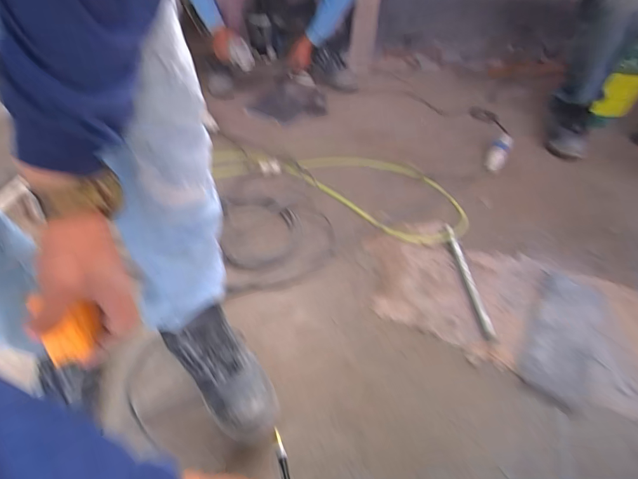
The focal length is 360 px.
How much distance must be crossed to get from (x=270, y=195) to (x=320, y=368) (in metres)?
0.51

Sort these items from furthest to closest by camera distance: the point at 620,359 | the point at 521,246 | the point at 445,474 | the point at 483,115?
the point at 483,115 → the point at 521,246 → the point at 620,359 → the point at 445,474

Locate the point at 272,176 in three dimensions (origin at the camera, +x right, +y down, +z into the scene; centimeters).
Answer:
(-13.8, -18.8, 107.6)

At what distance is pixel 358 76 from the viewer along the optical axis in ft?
5.00

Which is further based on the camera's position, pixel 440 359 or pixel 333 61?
pixel 333 61

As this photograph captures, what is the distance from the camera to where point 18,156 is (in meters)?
0.27

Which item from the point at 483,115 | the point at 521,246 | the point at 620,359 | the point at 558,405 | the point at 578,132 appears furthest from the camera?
the point at 483,115

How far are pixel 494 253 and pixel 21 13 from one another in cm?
94.4

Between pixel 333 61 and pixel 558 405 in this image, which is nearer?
pixel 558 405

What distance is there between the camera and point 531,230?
3.331 ft

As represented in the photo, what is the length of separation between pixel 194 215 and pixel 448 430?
0.54 meters

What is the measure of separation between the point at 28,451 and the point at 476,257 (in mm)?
906

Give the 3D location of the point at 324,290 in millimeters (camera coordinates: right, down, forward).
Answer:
(12, 112, 805)

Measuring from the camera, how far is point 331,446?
589mm

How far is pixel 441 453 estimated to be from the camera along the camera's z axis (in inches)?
22.99

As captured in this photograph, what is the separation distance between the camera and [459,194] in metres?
1.10

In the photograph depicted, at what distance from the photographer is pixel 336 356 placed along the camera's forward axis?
2.310 feet

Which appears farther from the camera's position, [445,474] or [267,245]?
[267,245]

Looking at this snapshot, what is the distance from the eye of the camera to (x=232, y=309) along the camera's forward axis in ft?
2.44

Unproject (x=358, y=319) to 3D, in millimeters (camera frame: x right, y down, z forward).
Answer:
(84, 169, 759)

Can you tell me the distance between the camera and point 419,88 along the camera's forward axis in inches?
62.75

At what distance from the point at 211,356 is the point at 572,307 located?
2.515 ft

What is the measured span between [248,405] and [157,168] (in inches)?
15.14
